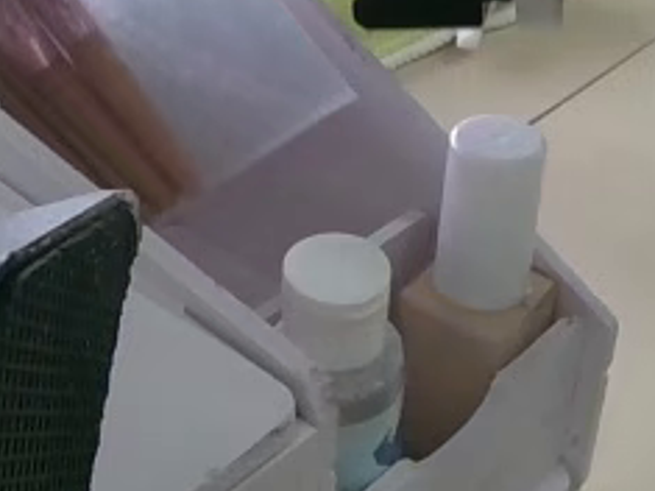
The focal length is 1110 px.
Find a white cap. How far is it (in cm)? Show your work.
Position in the image: (491, 171)
Edge pixels: (478, 307), (500, 119)
Size in pixels = √((500 - 478)² + (307 - 119)²) = 189 px
Physical size ≈ 4.7 cm
Depth = focal length · physical size / size in pixels = 1110 · 4.7 / 189 = 27.6 cm
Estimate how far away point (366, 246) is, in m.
0.235
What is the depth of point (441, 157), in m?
0.297
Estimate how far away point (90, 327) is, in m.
0.089
